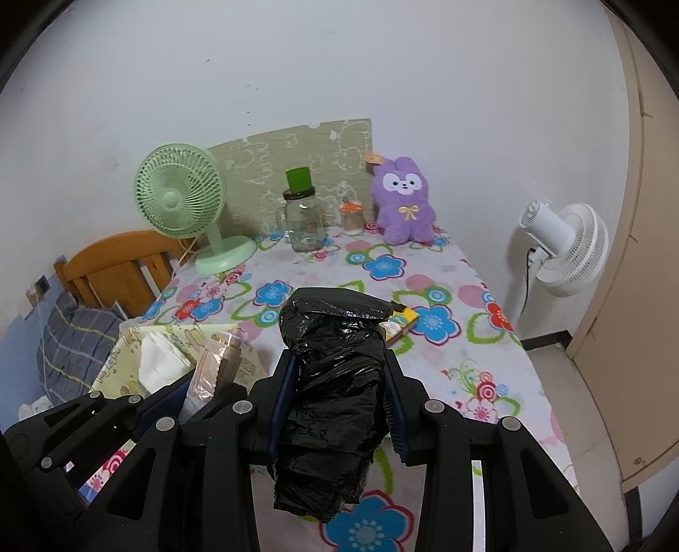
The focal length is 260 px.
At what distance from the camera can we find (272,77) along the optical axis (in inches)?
18.35

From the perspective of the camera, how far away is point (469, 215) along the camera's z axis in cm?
67.4

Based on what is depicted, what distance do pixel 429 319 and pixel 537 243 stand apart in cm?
48.7

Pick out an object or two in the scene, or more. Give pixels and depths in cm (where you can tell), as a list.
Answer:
- white floor fan (569, 251)
- small yellow packet (401, 323): 34.5 cm
- purple plush rabbit (403, 204): 54.1 cm
- small orange-lidded container (351, 219): 60.9 cm
- wooden chair (115, 272): 75.2 cm
- green desk fan (187, 204): 43.8 cm

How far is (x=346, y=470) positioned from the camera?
0.071 metres

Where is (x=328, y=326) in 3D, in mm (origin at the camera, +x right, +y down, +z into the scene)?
(-4, 16, 115)

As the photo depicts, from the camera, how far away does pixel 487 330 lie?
1.103 feet

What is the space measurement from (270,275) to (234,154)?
1.174 feet

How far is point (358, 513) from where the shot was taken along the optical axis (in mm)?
178

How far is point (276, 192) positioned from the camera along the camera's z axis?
0.655 m

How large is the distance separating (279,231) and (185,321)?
38.1 cm

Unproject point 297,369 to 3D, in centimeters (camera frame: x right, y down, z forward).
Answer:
(-1.7, 3.3, 10.8)

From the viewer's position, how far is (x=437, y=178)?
0.619 m

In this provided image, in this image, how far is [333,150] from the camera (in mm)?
589

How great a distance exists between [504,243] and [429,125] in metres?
0.450

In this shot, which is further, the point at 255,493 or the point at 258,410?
the point at 255,493

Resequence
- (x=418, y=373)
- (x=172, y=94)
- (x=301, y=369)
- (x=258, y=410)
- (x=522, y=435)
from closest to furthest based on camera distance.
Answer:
1. (x=522, y=435)
2. (x=258, y=410)
3. (x=301, y=369)
4. (x=418, y=373)
5. (x=172, y=94)
